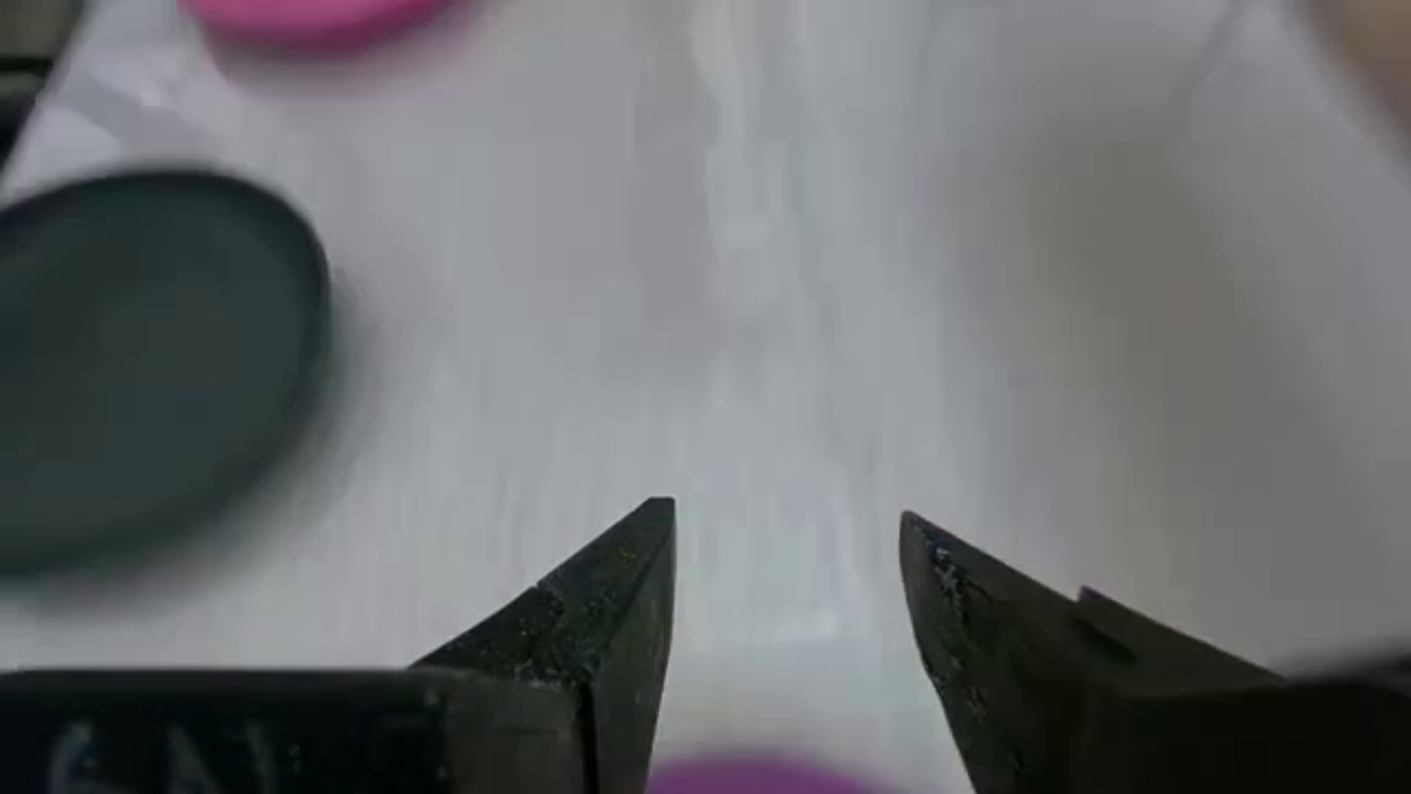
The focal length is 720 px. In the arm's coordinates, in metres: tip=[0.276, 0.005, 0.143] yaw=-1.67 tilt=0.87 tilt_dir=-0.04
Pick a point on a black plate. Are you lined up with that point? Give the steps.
Black plate: at (164, 267)
Spot straight below the gripper: (770, 673)
Error right in the image ≈ -0.276 m
Error up in the image ≈ 0.176 m
Image right, in the arm's axes = (cos(yaw), sin(yaw)) = (cos(-1.67), sin(-1.67)) = (-0.099, -0.995)
Image up, in the arm's axes = (-sin(yaw), cos(yaw)) = (0.995, -0.099)
Move = error right × image right + error up × image up = -0.276 × (-0.099, -0.995) + 0.176 × (0.995, -0.099) = (0.202, 0.257) m
Target = tip + move = (0.276, 0.005) + (0.202, 0.257) = (0.478, 0.262) m
Length of the move = √(0.202² + 0.257²) = 0.327 m
Lined up (within 0.02 m)? 0.327 ≥ 0.02, so no
